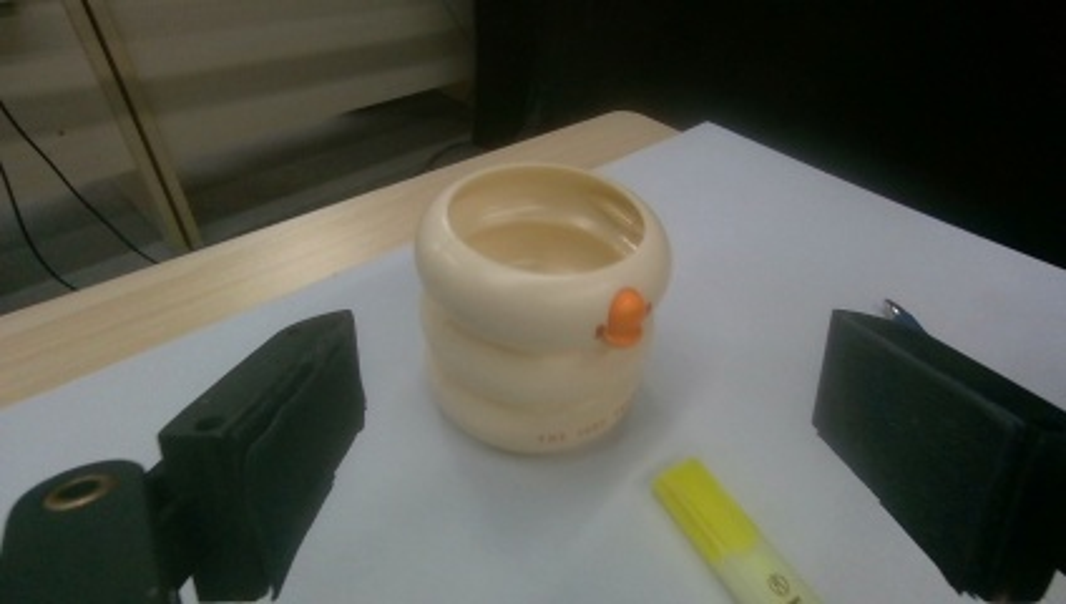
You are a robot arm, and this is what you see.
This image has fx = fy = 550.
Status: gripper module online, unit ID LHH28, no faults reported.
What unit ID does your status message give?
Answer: The unit ID is LHH28.
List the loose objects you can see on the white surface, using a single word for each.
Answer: Cup, highlighter
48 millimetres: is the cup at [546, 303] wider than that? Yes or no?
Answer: Yes
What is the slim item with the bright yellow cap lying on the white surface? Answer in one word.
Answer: Highlighter
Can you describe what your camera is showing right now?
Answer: A cream ridged cup with a small orange decoration stands on a white surface between two dark gripper fingers, with a yellow highlighter lying in front of it.
